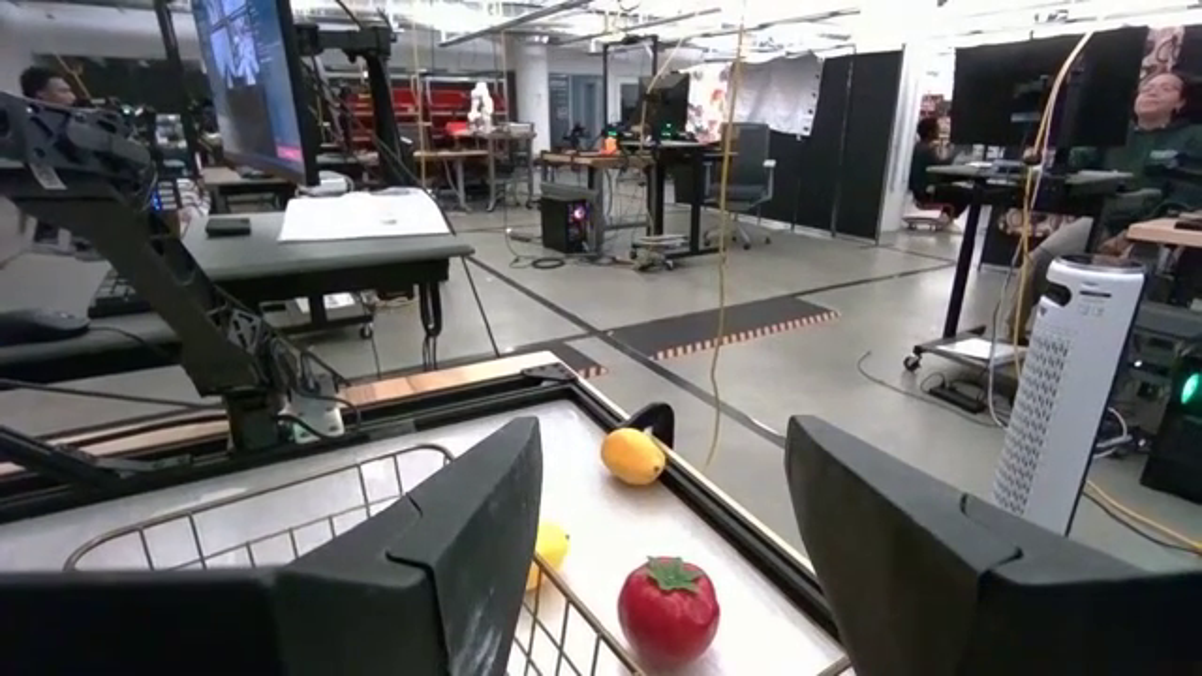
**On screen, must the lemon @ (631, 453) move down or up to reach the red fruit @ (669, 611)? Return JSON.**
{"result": "down"}

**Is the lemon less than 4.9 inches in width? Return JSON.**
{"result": true}

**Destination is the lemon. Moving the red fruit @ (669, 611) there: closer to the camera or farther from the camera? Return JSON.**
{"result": "farther"}

